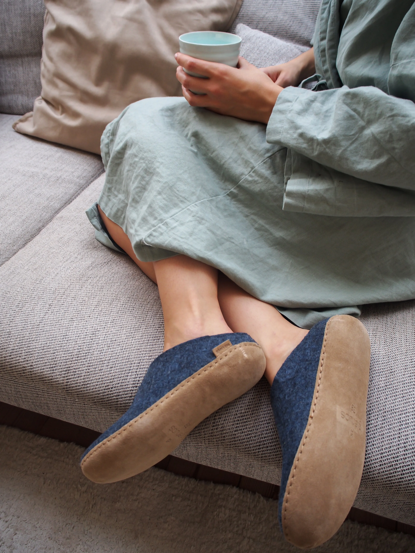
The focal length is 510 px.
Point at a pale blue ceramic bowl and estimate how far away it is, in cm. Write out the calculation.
Position in the image: (211, 47)
Edge pixels: (178, 42), (238, 50)
Apparent size = sqrt((238 - 178)^2 + (50 - 42)^2) = 61 px
Real size: about 8.3 cm
Depth = focal length * real size / apparent size = 510 * 8.3 / 61 = 69.4 cm
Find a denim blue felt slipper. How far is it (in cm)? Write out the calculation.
Position in the image: (321, 428)
Edge pixels: (307, 547), (334, 317)
Apparent size = sqrt((334 - 307)^2 + (547 - 317)^2) = 232 px
Real size: about 26.5 cm
Depth = focal length * real size / apparent size = 510 * 26.5 / 232 = 58.3 cm
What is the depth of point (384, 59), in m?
0.631
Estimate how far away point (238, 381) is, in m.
0.605
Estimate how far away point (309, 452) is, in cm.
55.1
